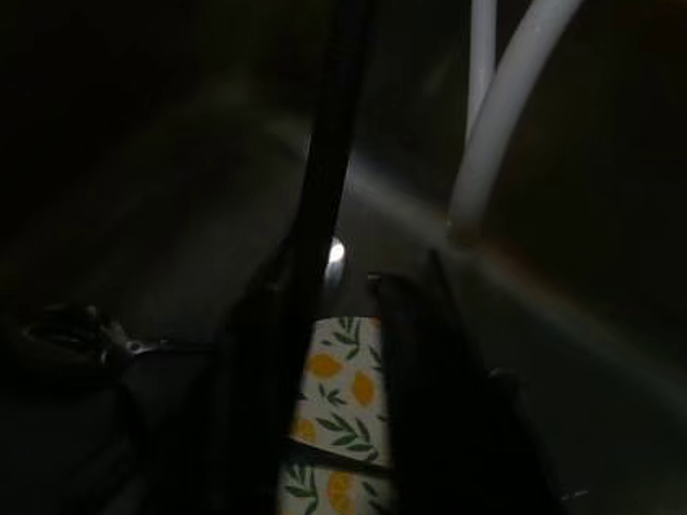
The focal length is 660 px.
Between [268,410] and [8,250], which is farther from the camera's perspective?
[8,250]

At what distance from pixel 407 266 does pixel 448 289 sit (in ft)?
0.09

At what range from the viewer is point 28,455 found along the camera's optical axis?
0.839 ft

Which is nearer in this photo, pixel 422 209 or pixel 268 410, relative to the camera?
pixel 268 410

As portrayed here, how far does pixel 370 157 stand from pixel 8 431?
236 mm

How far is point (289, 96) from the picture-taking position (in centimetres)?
37.2

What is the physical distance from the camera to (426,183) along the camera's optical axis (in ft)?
1.25

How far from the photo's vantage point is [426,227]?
1.278ft

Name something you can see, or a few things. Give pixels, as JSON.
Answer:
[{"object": "thin black utensil handle", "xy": [329, 170]}]

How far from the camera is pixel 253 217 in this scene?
0.36 metres

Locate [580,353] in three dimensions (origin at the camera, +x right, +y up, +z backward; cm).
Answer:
(13.1, -5.2, -38.3)

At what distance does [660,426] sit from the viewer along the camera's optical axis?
376mm

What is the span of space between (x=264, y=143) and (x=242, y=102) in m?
0.03

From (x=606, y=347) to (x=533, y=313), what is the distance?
42 mm

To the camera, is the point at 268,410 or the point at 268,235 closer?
the point at 268,410

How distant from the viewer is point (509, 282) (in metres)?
0.39

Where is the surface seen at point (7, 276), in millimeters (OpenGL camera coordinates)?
(-157, -9, -293)

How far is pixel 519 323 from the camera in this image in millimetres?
385
